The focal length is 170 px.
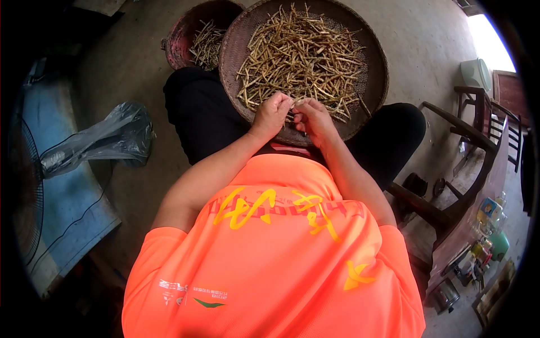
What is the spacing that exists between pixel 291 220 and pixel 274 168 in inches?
5.92

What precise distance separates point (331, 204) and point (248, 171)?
0.179m

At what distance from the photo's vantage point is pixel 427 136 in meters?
0.702

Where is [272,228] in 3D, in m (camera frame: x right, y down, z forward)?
(0.002, 0.066, 0.192)

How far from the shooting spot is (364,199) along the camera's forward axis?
30.6cm

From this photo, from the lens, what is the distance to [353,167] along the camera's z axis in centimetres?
32.9

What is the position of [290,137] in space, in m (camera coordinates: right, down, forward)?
(0.052, -0.093, 0.461)

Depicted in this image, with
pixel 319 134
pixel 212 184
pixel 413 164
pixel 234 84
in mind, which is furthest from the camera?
pixel 413 164

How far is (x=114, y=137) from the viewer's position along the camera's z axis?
0.624 meters

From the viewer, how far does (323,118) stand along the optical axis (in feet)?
1.139

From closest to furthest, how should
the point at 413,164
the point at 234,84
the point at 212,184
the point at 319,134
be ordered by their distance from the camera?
the point at 212,184, the point at 319,134, the point at 234,84, the point at 413,164

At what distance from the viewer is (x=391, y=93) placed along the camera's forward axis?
26.15 inches

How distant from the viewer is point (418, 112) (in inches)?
11.31

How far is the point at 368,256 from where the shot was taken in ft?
0.603

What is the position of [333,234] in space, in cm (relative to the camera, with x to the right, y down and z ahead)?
(7.6, 7.7, 19.4)

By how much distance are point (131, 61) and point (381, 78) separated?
49.19 inches

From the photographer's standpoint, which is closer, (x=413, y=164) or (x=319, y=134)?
(x=319, y=134)

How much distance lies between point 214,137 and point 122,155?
0.733m

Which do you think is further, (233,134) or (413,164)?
(413,164)

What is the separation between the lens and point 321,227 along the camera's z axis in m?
0.202

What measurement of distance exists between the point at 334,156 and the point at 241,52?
1.274ft

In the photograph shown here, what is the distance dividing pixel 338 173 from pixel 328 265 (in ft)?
0.756
